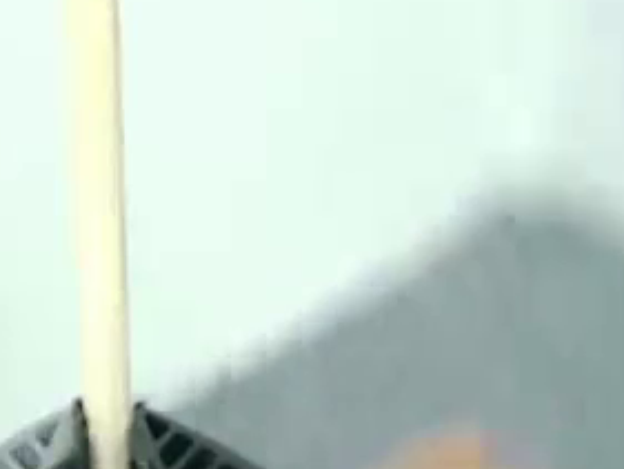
What is the true 3D distance from point x=385, y=441 to point x=618, y=414?
(A) 0.212 metres
(B) 0.126 metres
B
In this picture, how far from the camera is point x=491, y=363?
(A) 1.095 metres
(B) 2.094 metres
(C) 0.572 metres
C
How far away from the viewer does point x=518, y=436 sit?
(A) 0.538 metres
(B) 0.852 metres
A
Where along the depth axis is point x=385, y=441, counting from the camera?
(A) 0.811 metres
(B) 0.524 metres
B
the camera and point x=531, y=365 less than 1 metre apart?
(A) Yes
(B) No
A
depth of point x=618, y=414
(A) 4.393 metres
(B) 1.108 metres
(C) 0.556 metres
(D) 2.206 metres
C
